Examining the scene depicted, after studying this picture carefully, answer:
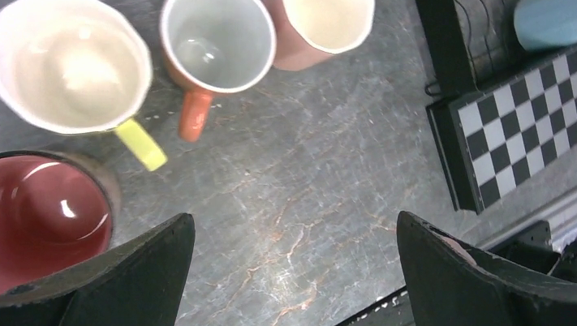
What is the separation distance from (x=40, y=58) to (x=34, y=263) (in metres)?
0.145

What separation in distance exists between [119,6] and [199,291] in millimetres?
278

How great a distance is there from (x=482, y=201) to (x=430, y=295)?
0.414 m

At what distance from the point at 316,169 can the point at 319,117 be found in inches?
2.37

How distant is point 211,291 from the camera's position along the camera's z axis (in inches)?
14.11

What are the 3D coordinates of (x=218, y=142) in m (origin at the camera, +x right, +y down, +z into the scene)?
(-0.070, -0.021, 0.358)

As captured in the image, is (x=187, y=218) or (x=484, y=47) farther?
(x=484, y=47)

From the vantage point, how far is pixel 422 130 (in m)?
0.464

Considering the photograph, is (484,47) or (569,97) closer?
(484,47)

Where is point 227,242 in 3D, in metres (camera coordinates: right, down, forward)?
(-0.063, 0.082, 0.364)

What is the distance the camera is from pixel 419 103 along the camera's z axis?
460 millimetres

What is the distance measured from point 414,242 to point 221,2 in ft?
0.771

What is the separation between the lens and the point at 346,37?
0.303m

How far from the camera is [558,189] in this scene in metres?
0.592

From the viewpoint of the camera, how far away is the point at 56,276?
0.277 ft

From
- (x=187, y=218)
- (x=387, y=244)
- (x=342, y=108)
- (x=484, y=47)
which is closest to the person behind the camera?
(x=187, y=218)

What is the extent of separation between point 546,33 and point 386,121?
0.831ft

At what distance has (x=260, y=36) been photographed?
28.1 cm

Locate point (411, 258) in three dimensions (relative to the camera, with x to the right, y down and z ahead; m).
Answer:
(0.045, 0.035, 0.127)

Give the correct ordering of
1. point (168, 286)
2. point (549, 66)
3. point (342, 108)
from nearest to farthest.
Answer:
point (168, 286) < point (342, 108) < point (549, 66)

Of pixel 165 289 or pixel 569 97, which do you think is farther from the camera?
pixel 569 97

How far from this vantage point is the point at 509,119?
0.477 m

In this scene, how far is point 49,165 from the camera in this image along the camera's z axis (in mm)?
294
